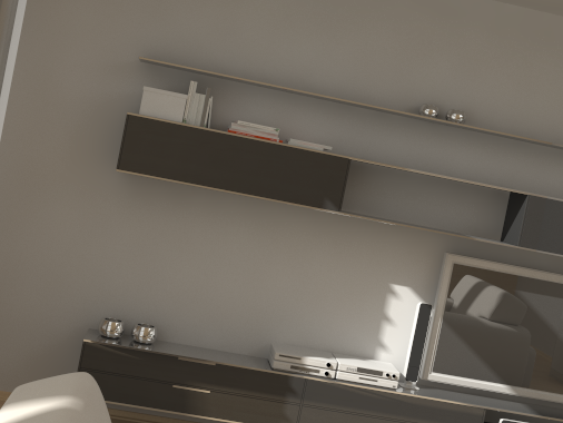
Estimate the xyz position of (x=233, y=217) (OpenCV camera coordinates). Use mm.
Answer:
(-268, 34, 5505)

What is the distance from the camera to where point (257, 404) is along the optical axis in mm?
5286

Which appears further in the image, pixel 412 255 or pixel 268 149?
pixel 412 255

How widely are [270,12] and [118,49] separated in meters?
0.86

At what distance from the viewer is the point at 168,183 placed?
5459 mm

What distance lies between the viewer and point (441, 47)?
556 centimetres

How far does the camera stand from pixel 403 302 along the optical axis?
5636 mm

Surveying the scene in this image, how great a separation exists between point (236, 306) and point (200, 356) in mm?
393

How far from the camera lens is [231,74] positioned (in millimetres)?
5453

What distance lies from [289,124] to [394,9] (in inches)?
34.5

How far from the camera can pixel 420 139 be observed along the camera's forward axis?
5582 millimetres

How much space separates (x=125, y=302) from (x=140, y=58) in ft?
4.40

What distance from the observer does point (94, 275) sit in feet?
17.9

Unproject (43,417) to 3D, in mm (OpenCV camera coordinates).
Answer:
(-576, 501, 2424)

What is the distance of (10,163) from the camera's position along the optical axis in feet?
17.6

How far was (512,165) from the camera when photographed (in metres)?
5.65

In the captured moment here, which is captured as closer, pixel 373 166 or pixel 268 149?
pixel 268 149

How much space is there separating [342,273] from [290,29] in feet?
4.58

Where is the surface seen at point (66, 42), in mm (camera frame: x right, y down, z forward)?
(-1161, -911, 5351)

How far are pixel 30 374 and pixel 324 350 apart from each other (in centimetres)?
163

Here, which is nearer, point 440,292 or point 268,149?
point 268,149
